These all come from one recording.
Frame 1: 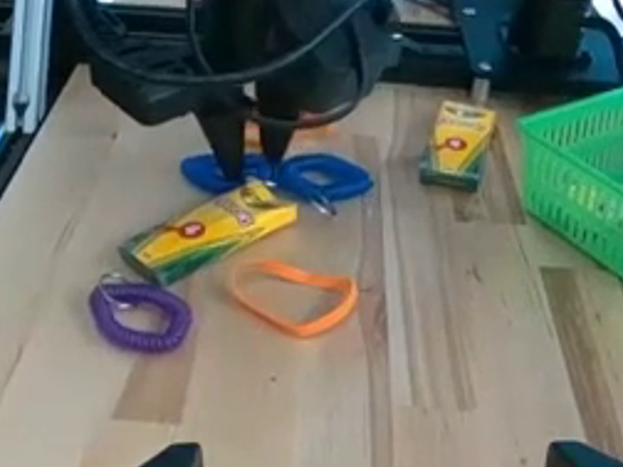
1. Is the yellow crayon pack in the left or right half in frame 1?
left
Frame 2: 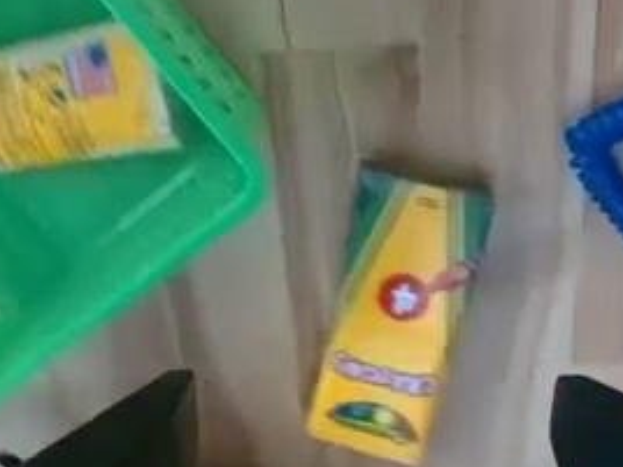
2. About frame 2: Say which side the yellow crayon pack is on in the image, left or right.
right
